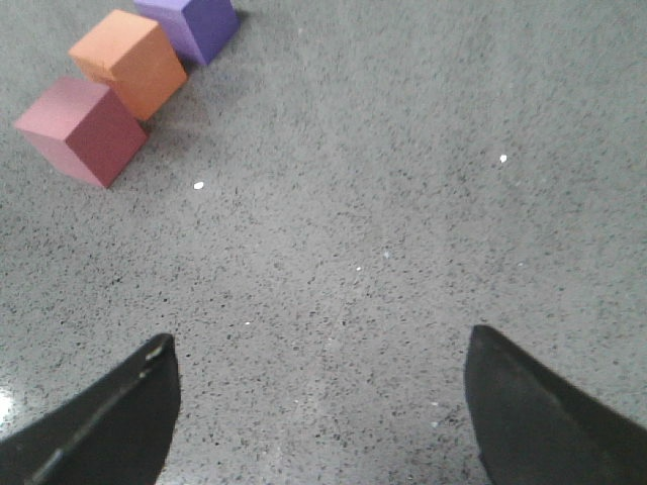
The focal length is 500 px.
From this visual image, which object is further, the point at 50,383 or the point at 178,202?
the point at 178,202

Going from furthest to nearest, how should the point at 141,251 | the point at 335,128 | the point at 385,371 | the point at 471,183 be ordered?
the point at 335,128, the point at 141,251, the point at 471,183, the point at 385,371

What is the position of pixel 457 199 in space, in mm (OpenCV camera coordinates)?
(96, -22, 349)

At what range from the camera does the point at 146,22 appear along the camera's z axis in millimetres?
433

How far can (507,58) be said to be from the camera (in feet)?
1.35

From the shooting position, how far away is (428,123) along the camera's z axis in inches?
15.41

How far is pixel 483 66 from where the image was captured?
16.26 inches

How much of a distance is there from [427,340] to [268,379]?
9.9 centimetres

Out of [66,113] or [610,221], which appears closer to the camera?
[610,221]

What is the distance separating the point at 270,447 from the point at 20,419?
0.17 metres

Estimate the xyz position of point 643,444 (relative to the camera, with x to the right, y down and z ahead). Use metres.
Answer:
(0.045, 0.030, 0.070)

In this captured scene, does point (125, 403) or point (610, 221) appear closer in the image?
point (125, 403)

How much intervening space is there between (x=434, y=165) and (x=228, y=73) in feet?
0.74

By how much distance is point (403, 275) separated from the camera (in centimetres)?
32.5

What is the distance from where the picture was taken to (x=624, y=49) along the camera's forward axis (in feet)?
1.29

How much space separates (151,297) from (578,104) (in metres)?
0.34

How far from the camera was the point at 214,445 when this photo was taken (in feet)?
0.95

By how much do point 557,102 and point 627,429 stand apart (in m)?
0.35

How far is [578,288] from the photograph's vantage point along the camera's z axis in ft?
0.98

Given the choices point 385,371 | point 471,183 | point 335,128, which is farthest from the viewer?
point 335,128

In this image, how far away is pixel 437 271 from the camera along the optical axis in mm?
322

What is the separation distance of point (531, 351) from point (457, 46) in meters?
0.27

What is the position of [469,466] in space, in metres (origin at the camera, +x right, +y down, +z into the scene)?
(0.077, 0.122, 0.260)
